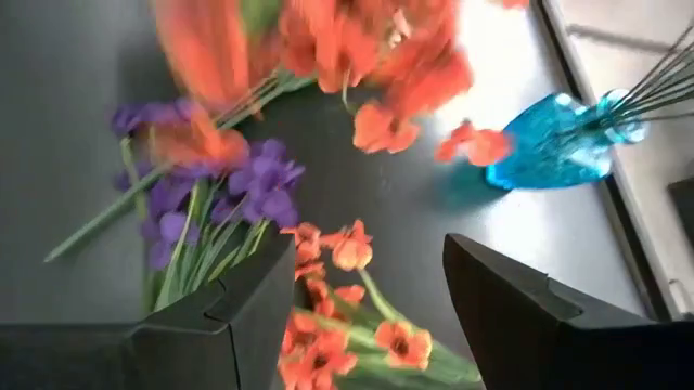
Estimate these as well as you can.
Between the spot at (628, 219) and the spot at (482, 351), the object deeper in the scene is the spot at (628, 219).
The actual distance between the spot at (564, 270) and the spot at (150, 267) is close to 16 inches.
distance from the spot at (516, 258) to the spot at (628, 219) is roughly 8 inches
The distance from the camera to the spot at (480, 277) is 3 inches.
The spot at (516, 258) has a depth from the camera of 14 inches.
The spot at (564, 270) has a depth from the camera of 15 inches.
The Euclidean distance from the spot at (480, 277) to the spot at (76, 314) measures 9 inches.
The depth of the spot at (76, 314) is 8 inches.
